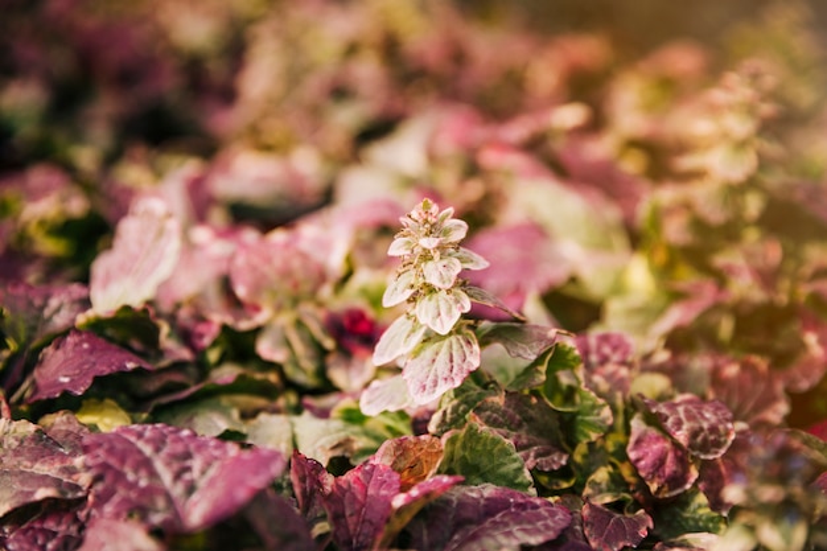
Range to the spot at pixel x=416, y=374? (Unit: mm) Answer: 323 millimetres
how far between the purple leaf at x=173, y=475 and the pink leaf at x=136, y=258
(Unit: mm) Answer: 135 millimetres
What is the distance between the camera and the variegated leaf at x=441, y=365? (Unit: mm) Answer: 323 millimetres
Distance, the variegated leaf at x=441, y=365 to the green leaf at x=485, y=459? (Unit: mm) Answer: 35 millimetres
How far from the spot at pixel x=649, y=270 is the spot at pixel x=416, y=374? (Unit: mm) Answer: 183 millimetres
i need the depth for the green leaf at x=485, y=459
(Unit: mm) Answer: 337 millimetres
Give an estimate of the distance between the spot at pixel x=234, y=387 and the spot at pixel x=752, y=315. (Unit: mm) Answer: 208 millimetres
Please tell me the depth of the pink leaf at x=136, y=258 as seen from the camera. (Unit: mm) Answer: 409 millimetres
